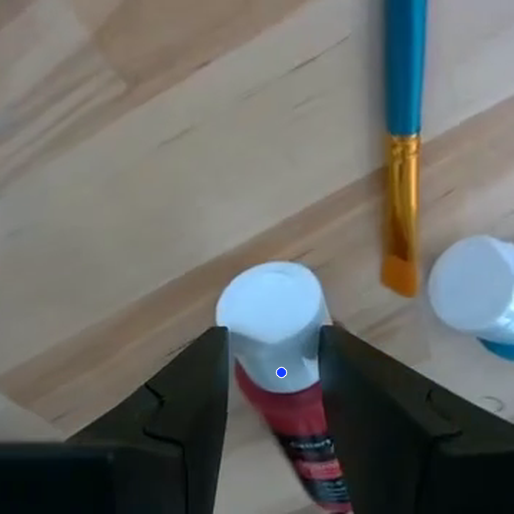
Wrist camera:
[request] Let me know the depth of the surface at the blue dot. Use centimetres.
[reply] 10.9 centimeters from the camera.
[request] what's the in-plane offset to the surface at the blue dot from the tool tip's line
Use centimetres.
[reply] That's 0.1 centimeters to the right and 0.6 centimeters down.
